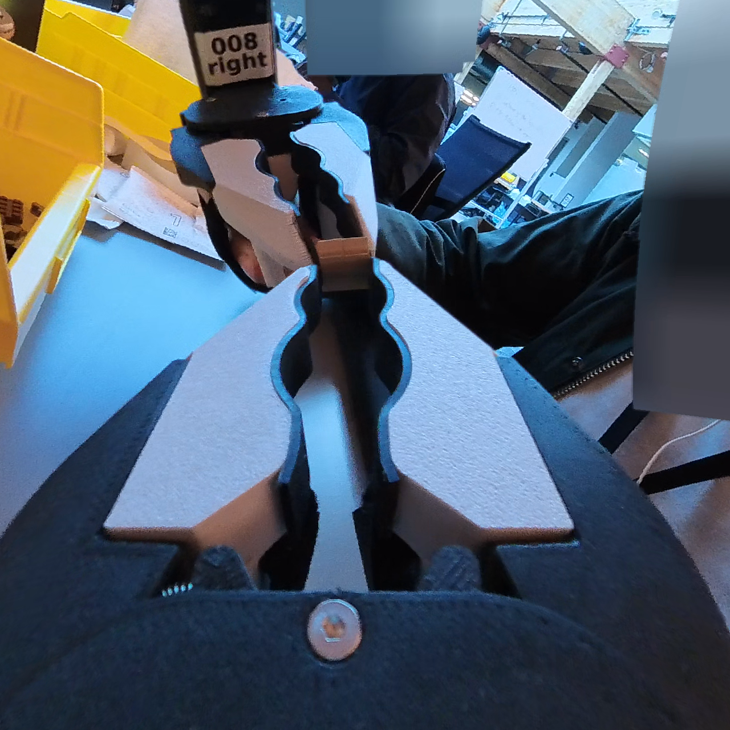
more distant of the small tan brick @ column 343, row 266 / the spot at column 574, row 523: the small tan brick @ column 343, row 266
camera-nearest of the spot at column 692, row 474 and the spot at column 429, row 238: the spot at column 692, row 474
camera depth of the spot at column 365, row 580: 24.4 centimetres
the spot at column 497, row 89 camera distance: 357.4 centimetres
